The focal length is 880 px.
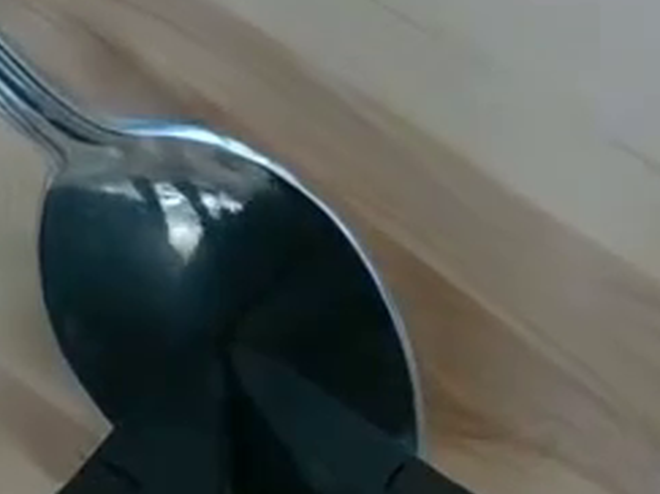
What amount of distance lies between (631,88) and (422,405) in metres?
0.05

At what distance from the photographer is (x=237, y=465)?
94mm

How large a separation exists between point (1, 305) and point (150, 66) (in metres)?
0.04

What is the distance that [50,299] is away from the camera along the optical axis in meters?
0.12

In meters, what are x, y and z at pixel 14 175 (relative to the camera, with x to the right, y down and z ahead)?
(-0.045, -0.010, 0.120)

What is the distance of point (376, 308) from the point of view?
0.389 feet

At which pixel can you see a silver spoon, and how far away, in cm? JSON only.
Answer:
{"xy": [207, 289], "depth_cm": 11.4}

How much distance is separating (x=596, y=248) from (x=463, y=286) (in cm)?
1.7

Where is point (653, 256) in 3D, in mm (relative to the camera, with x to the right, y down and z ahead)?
(40, 1, 123)

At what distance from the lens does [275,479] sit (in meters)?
0.09

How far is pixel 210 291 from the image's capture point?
4.51 inches

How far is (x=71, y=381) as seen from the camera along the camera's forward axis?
0.418ft

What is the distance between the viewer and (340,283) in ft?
0.39

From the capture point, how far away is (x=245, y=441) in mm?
92

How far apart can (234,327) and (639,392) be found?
2.13 inches
